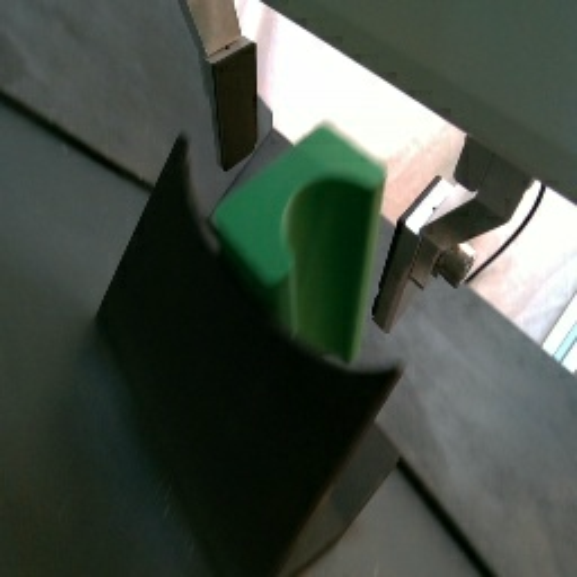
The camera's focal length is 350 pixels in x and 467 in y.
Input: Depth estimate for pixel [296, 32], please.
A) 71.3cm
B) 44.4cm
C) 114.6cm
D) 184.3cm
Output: A) 71.3cm
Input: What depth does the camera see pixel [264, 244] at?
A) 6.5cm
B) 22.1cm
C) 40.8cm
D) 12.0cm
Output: D) 12.0cm
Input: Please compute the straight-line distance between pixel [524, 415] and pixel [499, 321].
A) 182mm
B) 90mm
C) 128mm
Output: B) 90mm
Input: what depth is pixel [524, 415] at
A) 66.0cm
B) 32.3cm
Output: B) 32.3cm
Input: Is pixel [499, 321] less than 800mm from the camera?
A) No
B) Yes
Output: B) Yes
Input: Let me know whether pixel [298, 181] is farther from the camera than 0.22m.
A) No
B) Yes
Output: A) No
